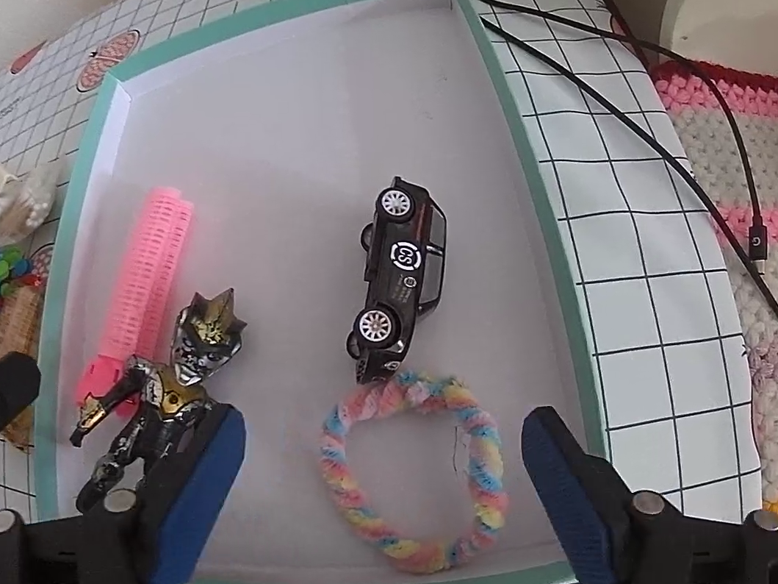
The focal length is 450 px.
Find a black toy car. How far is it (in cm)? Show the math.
Location: (405, 236)
Edge pixels: (386, 377), (411, 184)
Span in the image = sqrt((411 - 386)^2 + (377 - 184)^2) = 195 px
Real span ≈ 6.7 cm
Distance = focal length * real span / span in the image = 450 * 6.7 / 195 = 15.5 cm
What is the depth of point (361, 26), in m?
0.234
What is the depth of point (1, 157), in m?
0.294
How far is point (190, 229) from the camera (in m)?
0.207
